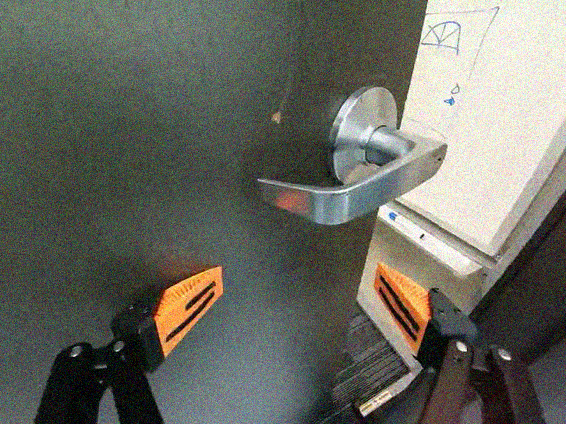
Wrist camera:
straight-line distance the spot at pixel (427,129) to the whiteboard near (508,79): 16.6 centimeters
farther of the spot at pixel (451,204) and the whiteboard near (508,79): the spot at pixel (451,204)
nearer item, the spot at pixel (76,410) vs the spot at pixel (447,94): the spot at pixel (76,410)
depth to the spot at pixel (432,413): 7.6 centimeters
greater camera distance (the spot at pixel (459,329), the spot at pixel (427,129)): the spot at pixel (427,129)
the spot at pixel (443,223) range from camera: 54.6 centimeters
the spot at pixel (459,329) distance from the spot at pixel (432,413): 5.0 centimeters
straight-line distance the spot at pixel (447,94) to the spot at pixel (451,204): 25.1 centimeters
